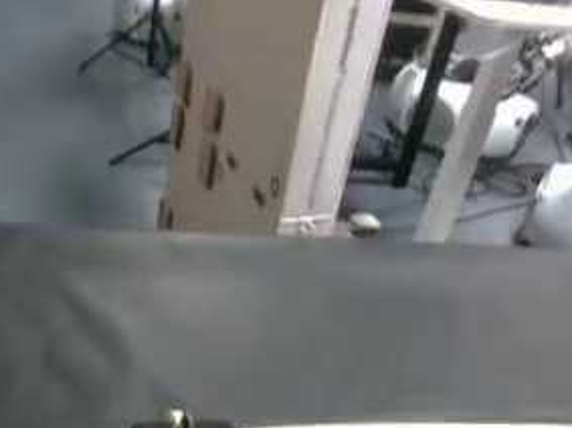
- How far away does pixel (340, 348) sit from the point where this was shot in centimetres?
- 36.3 cm
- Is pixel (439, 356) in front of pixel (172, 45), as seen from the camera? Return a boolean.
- True
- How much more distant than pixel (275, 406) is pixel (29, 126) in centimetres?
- 216.5 cm
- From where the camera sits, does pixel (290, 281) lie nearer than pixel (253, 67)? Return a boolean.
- True
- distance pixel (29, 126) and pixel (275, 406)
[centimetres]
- 242.0 cm
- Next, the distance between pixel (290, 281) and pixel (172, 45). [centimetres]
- 331.0 cm
